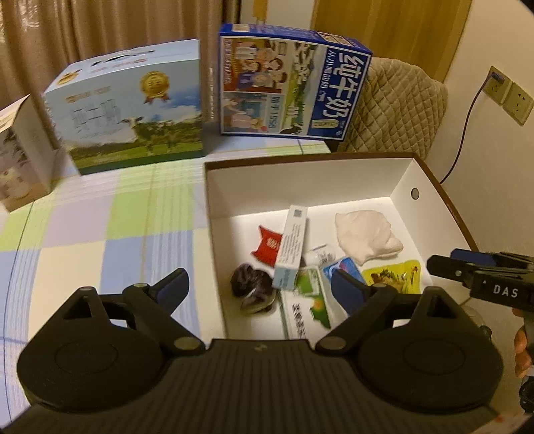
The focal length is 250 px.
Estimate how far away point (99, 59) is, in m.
0.310
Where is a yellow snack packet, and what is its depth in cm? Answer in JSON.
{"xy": [397, 275], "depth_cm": 33.1}
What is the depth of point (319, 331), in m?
0.262
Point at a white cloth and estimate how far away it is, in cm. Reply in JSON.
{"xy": [367, 237], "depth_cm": 34.6}
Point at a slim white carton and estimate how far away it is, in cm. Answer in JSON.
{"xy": [290, 247], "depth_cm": 28.7}
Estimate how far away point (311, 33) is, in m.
0.376
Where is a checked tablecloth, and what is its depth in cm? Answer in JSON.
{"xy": [100, 234], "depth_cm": 34.3}
